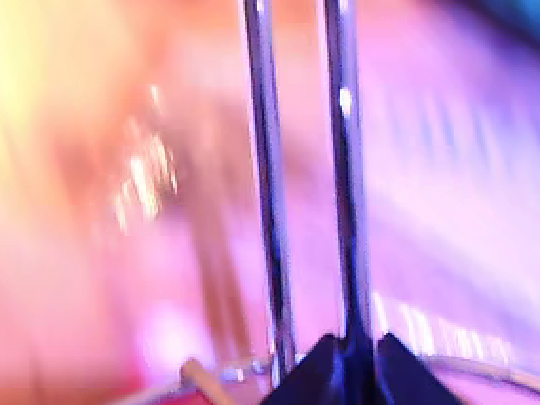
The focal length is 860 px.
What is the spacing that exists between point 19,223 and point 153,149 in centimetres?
4.7

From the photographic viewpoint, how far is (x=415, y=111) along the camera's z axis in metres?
0.300

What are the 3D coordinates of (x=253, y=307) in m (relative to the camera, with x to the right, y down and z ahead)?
(-0.005, 0.032, 0.264)

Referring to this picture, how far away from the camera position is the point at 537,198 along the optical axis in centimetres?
28.5

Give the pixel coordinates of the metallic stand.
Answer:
(343, 99)

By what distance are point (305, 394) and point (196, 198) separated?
7.00 inches

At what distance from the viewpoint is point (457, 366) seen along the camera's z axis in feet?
0.841

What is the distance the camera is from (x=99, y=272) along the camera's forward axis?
268 mm

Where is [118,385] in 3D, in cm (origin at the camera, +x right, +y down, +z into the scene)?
(-4.3, 5.2, 25.2)

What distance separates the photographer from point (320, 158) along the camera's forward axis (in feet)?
0.949

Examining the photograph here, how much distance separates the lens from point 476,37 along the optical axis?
1.040 feet

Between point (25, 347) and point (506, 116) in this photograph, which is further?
point (506, 116)

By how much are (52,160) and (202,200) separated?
0.051m

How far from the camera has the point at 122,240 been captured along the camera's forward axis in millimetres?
274

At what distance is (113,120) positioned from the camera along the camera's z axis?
0.294m

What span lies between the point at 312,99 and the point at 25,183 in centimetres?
9.9

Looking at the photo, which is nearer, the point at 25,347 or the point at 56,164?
the point at 25,347

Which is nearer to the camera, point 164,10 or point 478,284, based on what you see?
point 478,284
